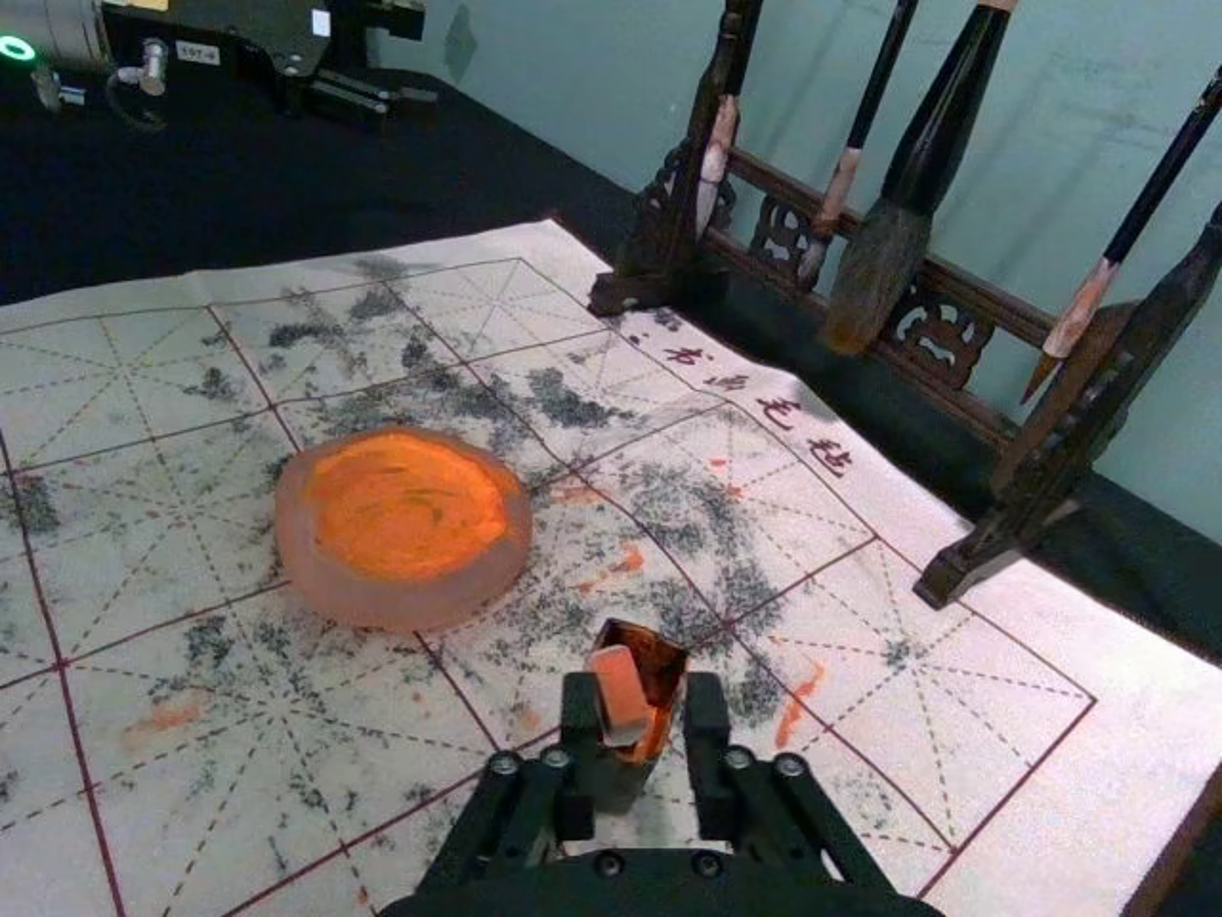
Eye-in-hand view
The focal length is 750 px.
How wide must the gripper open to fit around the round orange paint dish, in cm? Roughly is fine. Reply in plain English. My estimate is 9cm.
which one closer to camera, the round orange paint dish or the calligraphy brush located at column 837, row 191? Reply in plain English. It looks like the round orange paint dish is nearer.
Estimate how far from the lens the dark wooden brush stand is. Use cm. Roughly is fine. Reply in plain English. Roughly 33cm.
